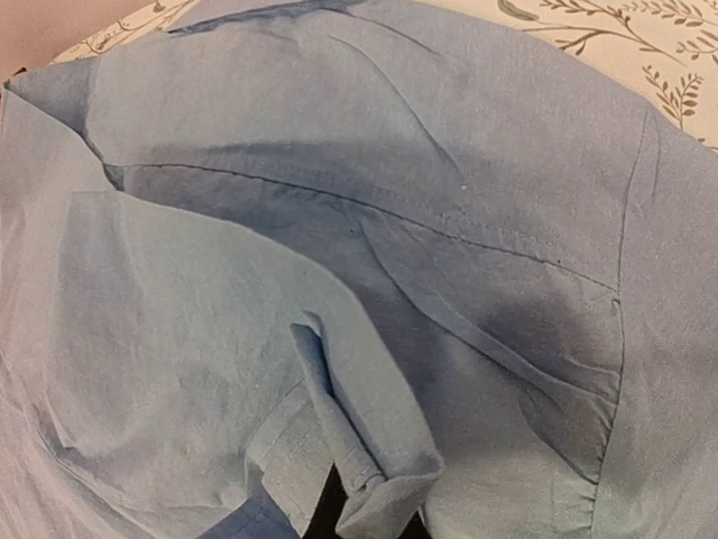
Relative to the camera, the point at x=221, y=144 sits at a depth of 17 centimeters.
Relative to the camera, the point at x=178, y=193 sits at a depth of 17 centimeters.
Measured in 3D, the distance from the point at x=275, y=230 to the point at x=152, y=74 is 16 centimeters.
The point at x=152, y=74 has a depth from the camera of 20 centimeters.
